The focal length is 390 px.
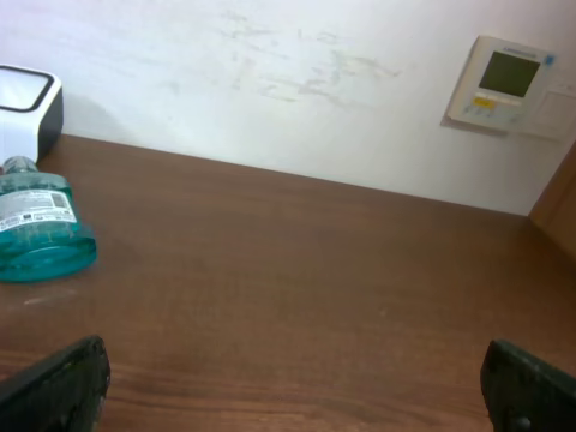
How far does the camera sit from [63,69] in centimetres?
54.2

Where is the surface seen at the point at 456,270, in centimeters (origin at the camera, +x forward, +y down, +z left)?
(49.2, 7.0, -21.5)

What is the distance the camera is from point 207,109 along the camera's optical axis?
585 mm

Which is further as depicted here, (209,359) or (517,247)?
(517,247)

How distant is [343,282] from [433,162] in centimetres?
34.8

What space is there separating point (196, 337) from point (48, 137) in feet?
1.159

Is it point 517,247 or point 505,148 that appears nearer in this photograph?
point 517,247

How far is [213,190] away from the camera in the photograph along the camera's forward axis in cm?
53.2

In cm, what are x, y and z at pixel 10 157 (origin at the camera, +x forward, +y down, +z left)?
(45.4, -6.8, 32.3)

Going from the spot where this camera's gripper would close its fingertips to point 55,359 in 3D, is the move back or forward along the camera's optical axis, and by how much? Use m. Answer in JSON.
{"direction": "back", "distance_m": 0.017}

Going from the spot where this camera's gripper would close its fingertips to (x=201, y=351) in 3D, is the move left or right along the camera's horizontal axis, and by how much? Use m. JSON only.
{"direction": "left", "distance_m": 0.068}

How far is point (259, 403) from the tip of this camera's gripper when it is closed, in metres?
0.203

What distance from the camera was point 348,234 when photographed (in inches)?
20.03

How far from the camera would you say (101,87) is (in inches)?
21.93

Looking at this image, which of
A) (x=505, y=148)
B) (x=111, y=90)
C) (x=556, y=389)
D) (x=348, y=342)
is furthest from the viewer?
(x=505, y=148)

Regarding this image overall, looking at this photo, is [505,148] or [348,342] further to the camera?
[505,148]

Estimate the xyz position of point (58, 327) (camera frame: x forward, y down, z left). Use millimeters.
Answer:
(290, 82, 170)

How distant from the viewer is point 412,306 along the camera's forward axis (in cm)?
40.6

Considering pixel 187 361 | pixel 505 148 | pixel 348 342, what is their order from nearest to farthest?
1. pixel 187 361
2. pixel 348 342
3. pixel 505 148

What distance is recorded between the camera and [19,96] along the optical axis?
0.467 meters

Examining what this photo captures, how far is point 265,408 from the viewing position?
0.886ft

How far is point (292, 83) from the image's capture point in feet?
1.888

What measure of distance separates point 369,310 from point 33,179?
0.355m

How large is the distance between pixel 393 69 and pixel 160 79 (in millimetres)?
341

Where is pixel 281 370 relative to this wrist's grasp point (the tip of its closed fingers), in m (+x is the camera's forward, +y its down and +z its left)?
(0.205, 0.084, 0.006)

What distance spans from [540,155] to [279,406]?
0.646m

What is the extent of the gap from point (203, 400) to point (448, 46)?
0.565 meters
